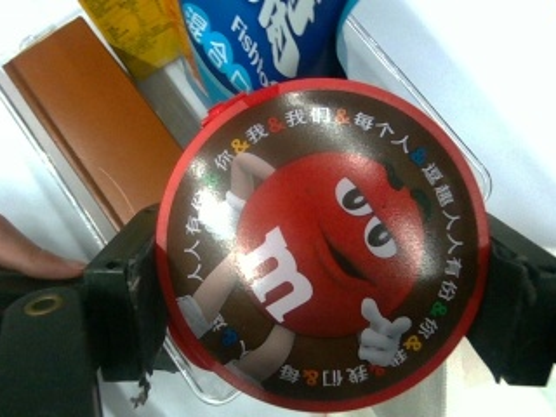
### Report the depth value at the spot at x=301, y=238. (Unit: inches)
3 in

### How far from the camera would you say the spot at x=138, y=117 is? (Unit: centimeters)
19 cm

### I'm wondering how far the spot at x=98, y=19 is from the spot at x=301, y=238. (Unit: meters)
0.18 m

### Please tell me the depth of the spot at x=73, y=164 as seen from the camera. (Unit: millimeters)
180 mm

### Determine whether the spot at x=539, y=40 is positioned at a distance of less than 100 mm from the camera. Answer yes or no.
no

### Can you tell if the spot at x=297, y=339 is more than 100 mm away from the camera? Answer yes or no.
no

